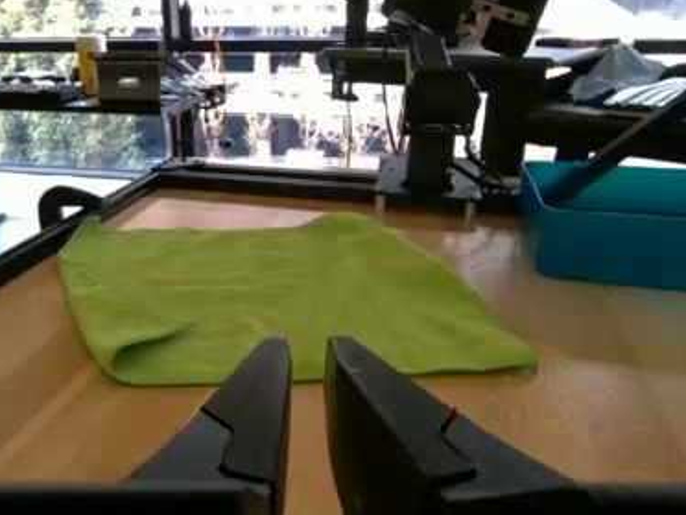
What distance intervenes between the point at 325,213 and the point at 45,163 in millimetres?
3245

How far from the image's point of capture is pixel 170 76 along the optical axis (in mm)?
2015

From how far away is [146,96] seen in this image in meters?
1.920

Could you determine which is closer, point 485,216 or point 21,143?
point 485,216

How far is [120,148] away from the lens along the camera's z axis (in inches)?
130.42

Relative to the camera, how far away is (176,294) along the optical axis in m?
0.502

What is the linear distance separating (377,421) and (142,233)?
0.598 meters

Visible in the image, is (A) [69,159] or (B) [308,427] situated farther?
(A) [69,159]

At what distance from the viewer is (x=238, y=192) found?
0.802m

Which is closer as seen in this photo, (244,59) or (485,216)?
(485,216)

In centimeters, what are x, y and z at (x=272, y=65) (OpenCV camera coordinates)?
(-38.8, -102.4, 318.6)

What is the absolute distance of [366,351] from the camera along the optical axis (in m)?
0.098

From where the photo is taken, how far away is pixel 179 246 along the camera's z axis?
60.4cm

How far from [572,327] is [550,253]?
0.097m

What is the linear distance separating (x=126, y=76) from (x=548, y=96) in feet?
4.504

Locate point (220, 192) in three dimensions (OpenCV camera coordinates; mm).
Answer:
(-168, -88, 799)

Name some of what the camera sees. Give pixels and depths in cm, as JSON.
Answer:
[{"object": "green towel", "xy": [268, 292], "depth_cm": 51.7}]

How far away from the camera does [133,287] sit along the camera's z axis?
0.509 meters
